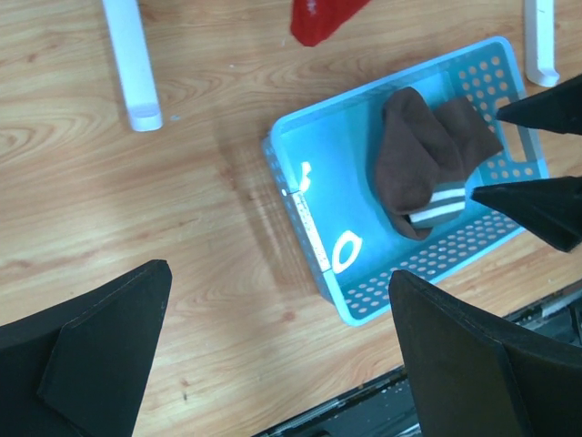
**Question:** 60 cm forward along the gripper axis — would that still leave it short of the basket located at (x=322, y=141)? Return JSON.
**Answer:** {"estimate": false}

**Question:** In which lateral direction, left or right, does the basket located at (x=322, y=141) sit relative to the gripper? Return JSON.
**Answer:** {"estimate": "right"}

